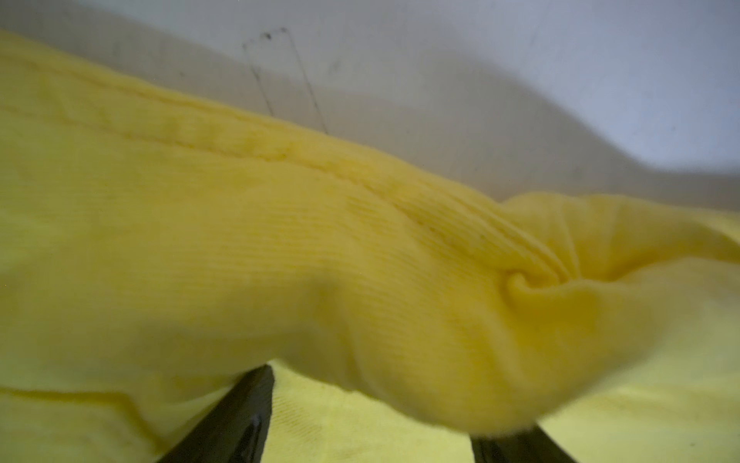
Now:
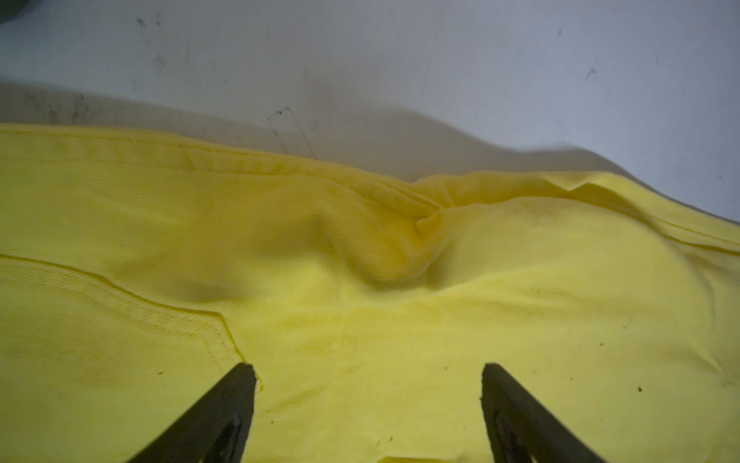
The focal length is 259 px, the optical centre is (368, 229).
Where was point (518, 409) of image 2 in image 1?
on the gripper
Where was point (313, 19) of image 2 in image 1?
out of view
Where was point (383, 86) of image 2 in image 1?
[466, 13]
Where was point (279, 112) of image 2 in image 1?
[266, 36]
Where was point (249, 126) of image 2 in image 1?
[208, 55]
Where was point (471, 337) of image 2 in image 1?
hidden
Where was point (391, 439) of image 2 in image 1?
out of view
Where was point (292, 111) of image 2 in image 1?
[292, 37]
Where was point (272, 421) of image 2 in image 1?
out of view
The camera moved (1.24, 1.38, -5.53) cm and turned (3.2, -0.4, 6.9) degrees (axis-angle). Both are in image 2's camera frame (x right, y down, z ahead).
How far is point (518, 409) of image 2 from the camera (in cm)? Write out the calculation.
Same point in image 1: it moves with the camera, so can't triangulate
Estimated depth ~ 7.3 cm
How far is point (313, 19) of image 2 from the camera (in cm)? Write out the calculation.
Same point in image 1: out of view, so can't triangulate
Estimated depth ~ 11.4 cm
